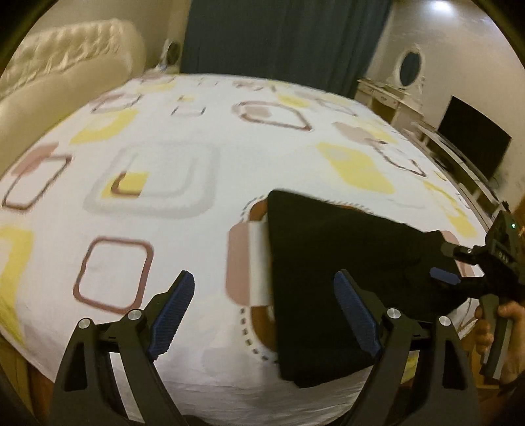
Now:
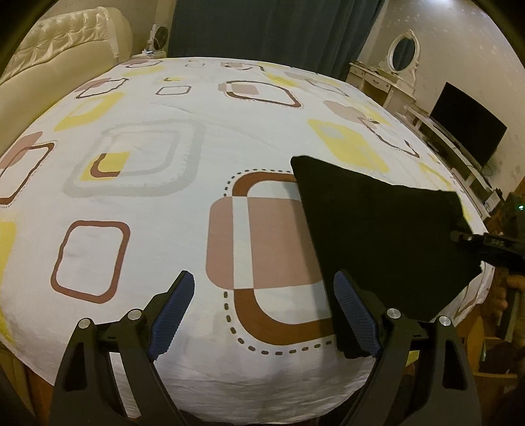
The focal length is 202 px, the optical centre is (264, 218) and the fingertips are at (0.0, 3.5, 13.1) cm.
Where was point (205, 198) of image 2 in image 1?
[223, 223]
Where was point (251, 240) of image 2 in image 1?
[266, 263]
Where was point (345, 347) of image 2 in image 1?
[348, 360]
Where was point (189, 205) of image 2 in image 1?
[209, 229]
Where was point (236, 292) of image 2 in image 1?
[251, 309]
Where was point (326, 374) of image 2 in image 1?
[331, 384]
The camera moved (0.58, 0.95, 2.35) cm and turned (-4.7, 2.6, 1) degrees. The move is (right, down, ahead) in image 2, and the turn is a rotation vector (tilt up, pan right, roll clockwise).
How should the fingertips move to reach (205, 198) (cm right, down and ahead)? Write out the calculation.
In image 1: (223, 223)
Lens distortion: small
Corrected for the turn = (223, 223) rotated by (4.7, -2.6, -1) degrees = (213, 207)
Parallax in y = 207 - 198 = 9 px, too small to triangulate
Depth by eye ≈ 24.1 cm
Right of the camera ≈ -7.3 cm
Down from the camera ≈ -2.5 cm
Offset = (right, down, depth) - fingertips = (-7.3, -2.5, 24.1) - (0.0, 3.5, 13.1) = (-7.3, -6.0, 11.0) cm
Is that point where the fingertips would close? no
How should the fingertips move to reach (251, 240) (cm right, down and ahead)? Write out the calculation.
In image 1: (266, 263)
Lens distortion: small
Corrected for the turn = (266, 263) rotated by (4.7, -2.6, -1) degrees = (257, 246)
Parallax in x = 257 - 251 = 6 px, too small to triangulate
Depth by eye ≈ 21.6 cm
Right of the camera = (x - centre x) * depth / focal length = (251 - 264) * 21.6 / 202 = -1.4 cm
Down from the camera = (y - centre y) * depth / focal length = (240 - 218) * 21.6 / 202 = 2.4 cm
Offset = (right, down, depth) - fingertips = (-1.4, 2.4, 21.6) - (0.0, 3.5, 13.1) = (-1.4, -1.1, 8.5) cm
Is that point where the fingertips would close? no
